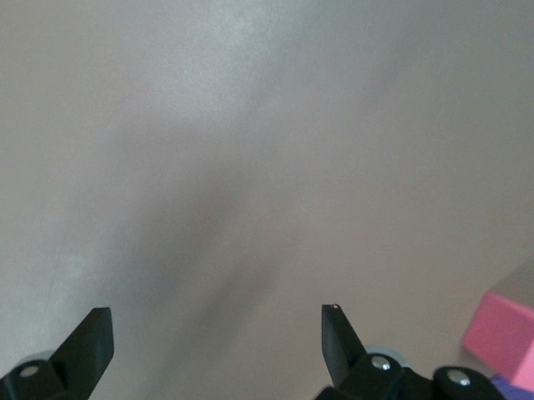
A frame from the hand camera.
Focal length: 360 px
**The pink block - right of the hand or not?**
Yep.

**Does the robot need to move its hand up or down, as its camera sees things, to point at the pink block?**
Down.

**What distance along the pointing axis separates the jaws from the pink block?**
15.6 centimetres.

